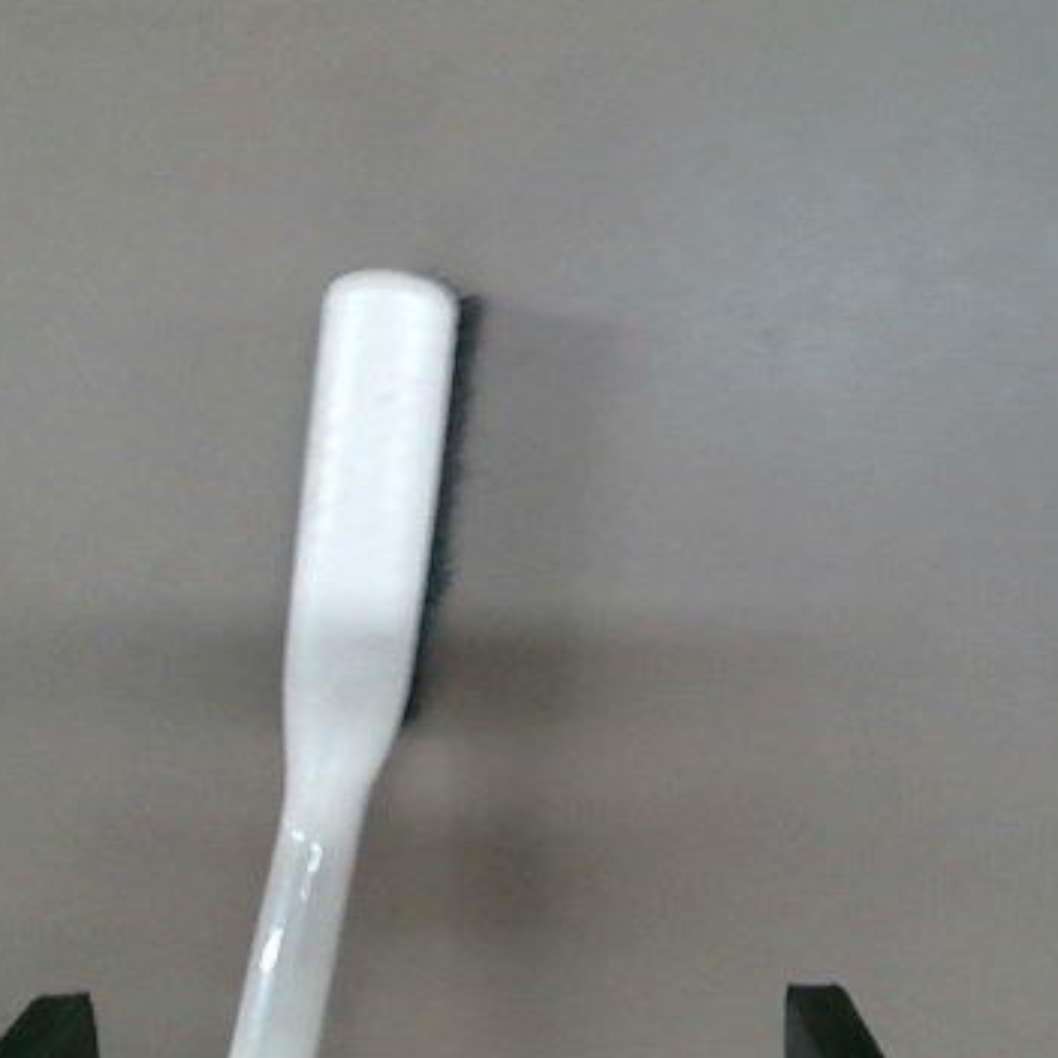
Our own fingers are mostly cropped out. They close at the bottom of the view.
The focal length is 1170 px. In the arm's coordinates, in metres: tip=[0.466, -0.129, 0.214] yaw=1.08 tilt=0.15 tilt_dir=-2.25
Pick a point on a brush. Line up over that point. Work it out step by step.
Brush: at (396, 333)
Going straight down, the gripper lands at: (583, 707)
Offset right in the picture ≈ -0.049 m
Offset up in the picture ≈ 0.118 m
Picture right, in the arm's axes = (cos(yaw), sin(yaw)) = (cos(1.08), sin(1.08)) = (0.471, 0.882)
Picture up, in the arm's axes = (-sin(yaw), cos(yaw)) = (-0.882, 0.471)
Move = offset right × picture right + offset up × picture up = -0.049 × (0.471, 0.882) + 0.118 × (-0.882, 0.471) = (-0.127, 0.012) m
New position = tip + move = (0.466, -0.129) + (-0.127, 0.012) = (0.339, -0.117) m
Distance to move = √((-0.127)² + 0.012²) = 0.128 m
Already lined up (within 0.02 m)? 0.128 ≥ 0.02, so no
